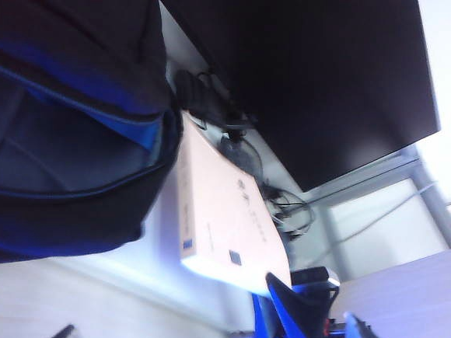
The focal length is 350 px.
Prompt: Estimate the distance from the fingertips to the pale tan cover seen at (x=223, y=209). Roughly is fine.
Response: Approximately 295 millimetres.

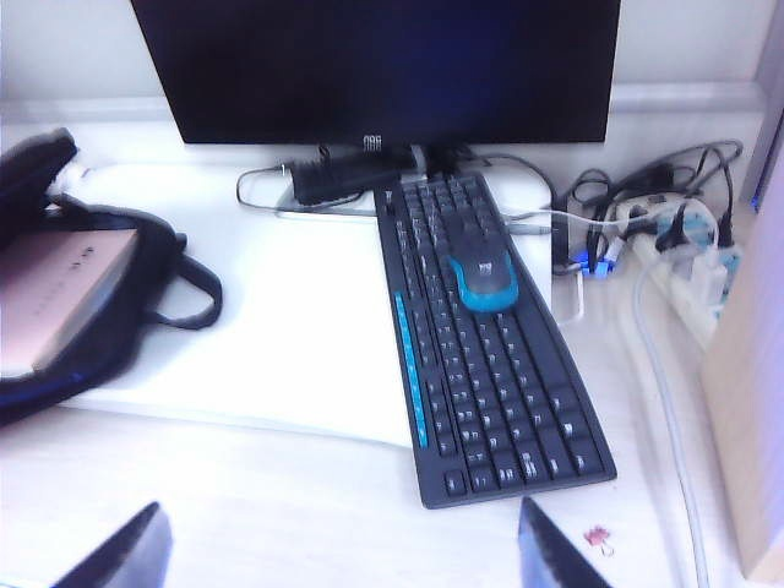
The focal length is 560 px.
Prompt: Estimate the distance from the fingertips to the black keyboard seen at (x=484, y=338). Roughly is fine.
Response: Approximately 413 millimetres.

